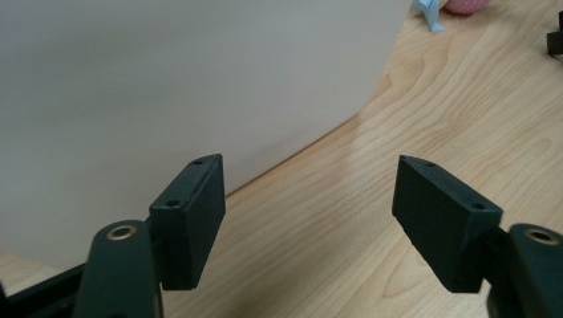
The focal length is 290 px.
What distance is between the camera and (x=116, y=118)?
9.6 cm

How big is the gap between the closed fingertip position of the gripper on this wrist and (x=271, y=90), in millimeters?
49

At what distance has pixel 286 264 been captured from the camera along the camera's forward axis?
170mm

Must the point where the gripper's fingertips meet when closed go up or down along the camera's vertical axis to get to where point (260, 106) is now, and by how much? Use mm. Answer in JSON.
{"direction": "up", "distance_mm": 33}

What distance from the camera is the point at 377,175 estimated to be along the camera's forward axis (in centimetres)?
20.8

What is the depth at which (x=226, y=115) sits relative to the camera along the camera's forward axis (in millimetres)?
130

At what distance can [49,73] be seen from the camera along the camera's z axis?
7.5 centimetres

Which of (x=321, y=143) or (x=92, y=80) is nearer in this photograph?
(x=92, y=80)

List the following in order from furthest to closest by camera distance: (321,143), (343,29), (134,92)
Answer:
(321,143)
(343,29)
(134,92)

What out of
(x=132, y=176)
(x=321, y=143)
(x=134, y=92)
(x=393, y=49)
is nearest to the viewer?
(x=134, y=92)

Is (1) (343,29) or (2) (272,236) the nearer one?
(1) (343,29)

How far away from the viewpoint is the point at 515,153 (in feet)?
0.75

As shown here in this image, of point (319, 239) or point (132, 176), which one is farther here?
point (319, 239)

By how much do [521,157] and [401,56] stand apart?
5.53 inches

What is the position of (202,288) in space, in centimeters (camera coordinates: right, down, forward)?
(-4.4, 7.2, 16.0)

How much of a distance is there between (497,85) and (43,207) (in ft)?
1.15

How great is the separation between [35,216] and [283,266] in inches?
4.71

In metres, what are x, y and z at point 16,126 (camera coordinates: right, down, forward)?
(-0.063, -0.008, 0.068)

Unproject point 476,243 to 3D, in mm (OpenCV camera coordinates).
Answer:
(45, 19, 66)

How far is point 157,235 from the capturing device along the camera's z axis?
0.218 ft

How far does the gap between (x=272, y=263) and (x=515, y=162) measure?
0.20 metres

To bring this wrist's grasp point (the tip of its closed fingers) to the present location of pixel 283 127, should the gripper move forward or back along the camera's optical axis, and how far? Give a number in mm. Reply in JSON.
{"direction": "forward", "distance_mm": 55}

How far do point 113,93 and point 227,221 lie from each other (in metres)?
0.11

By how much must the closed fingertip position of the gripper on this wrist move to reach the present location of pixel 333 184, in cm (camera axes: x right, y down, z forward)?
(2.7, 1.0, 8.9)

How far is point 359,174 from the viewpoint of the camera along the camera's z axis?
20.8cm

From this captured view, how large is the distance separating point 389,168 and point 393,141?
28 millimetres

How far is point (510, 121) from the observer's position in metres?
0.25
